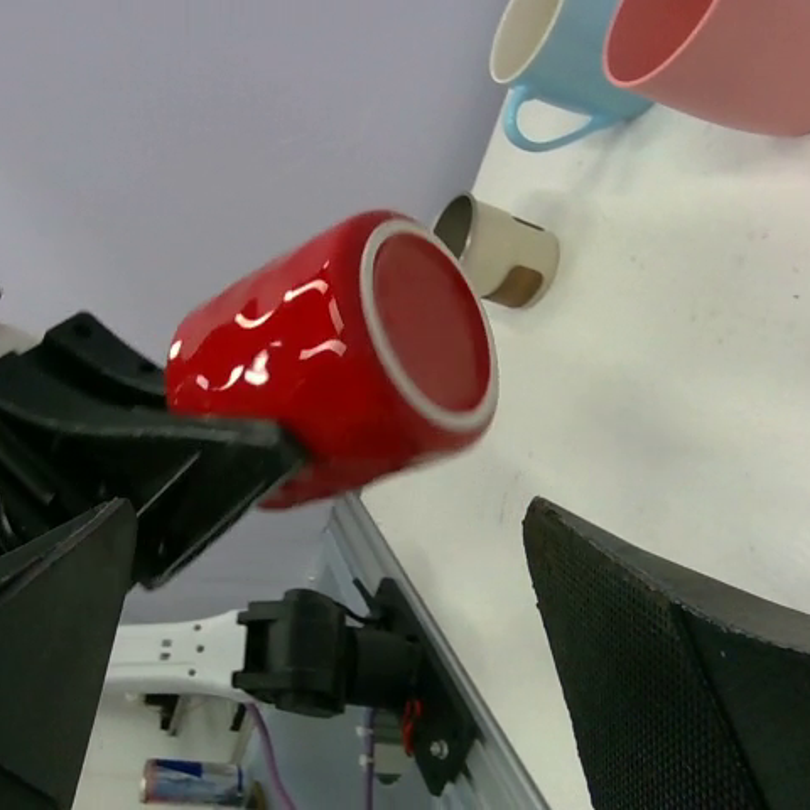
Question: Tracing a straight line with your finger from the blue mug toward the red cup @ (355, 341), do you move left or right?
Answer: Left

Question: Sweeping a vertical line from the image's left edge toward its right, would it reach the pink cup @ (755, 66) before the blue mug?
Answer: No

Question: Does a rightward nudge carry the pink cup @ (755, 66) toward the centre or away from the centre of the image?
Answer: Away from the centre

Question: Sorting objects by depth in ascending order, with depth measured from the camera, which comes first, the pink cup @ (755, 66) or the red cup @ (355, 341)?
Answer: The red cup

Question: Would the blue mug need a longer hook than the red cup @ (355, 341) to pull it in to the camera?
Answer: Yes

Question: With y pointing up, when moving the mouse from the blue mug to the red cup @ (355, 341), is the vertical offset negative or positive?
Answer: Negative

